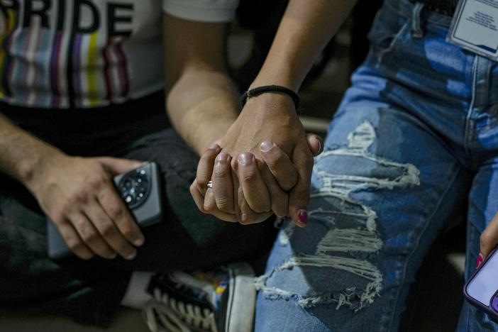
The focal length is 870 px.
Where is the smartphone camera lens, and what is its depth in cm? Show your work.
Location: (135, 188)
Opposite edges: (130, 208), (139, 169)
Span in pixels = √((139 − 130)² + (208 − 169)²) = 40 px
Real span ≈ 5.0 cm
Distance from the camera = focal length × real span / span in pixels = 870 × 5.0 / 40 = 108.8 cm
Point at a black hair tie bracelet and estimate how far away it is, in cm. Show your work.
Location: (270, 89)
Opposite edges: (243, 93), (296, 93)
Span in pixels = 296 − 243 = 53 px
Real span ≈ 6.1 cm
Distance from the camera = focal length × real span / span in pixels = 870 × 6.1 / 53 = 100.1 cm
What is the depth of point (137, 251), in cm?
110.4
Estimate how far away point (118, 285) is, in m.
1.12
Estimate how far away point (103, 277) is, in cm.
112.3
